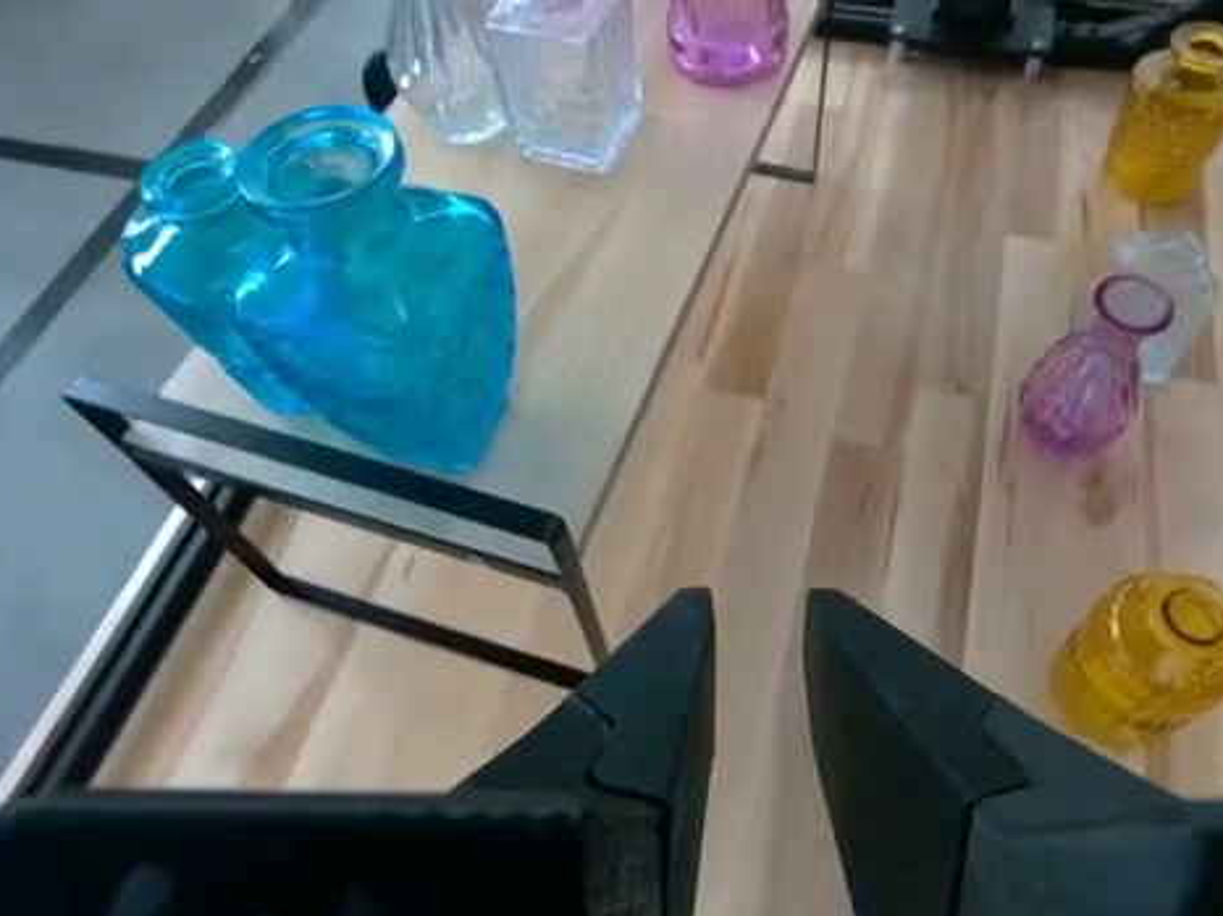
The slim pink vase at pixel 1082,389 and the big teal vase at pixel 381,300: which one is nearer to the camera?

the big teal vase

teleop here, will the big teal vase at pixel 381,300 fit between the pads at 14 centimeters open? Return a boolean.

true

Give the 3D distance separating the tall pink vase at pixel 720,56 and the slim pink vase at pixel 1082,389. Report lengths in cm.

25.3 centimeters

